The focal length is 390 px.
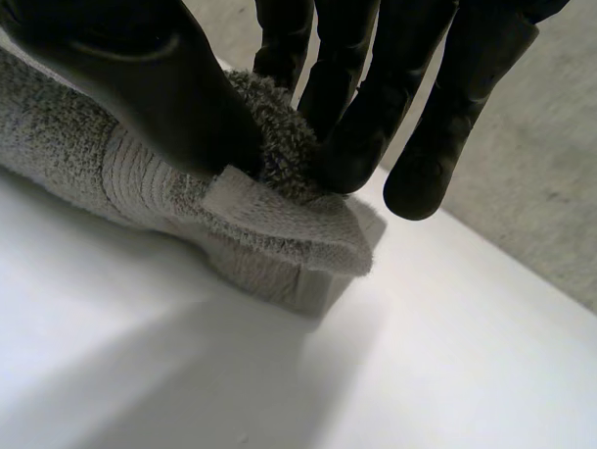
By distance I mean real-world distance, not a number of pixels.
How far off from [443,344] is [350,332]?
0.084 m

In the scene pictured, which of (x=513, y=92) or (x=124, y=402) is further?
(x=513, y=92)

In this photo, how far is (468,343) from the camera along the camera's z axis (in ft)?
0.965

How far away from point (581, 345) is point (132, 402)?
464mm

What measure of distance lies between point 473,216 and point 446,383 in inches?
16.90

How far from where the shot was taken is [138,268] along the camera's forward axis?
0.193 metres

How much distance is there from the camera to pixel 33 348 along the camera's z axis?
14.0cm

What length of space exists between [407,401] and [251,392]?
0.095 m

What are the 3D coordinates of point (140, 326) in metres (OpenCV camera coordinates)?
(-0.069, 0.045, 0.168)

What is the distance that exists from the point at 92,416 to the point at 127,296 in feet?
0.184

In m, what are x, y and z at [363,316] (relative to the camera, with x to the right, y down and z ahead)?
(0.043, 0.060, 0.255)

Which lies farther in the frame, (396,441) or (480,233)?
(480,233)

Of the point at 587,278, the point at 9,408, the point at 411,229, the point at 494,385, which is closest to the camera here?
the point at 9,408

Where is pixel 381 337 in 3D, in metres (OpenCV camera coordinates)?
(0.052, 0.072, 0.246)

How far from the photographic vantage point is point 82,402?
5.26 inches

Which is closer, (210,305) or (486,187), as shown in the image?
(210,305)

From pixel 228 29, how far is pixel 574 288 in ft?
2.430

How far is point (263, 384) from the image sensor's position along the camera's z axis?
0.176m

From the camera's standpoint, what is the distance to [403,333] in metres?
0.262

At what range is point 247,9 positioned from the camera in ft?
2.347

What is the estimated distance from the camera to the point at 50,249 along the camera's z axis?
0.575 feet

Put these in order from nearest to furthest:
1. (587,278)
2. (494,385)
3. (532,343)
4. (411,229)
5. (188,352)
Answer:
(188,352)
(494,385)
(532,343)
(411,229)
(587,278)

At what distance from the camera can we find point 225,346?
18.3 centimetres
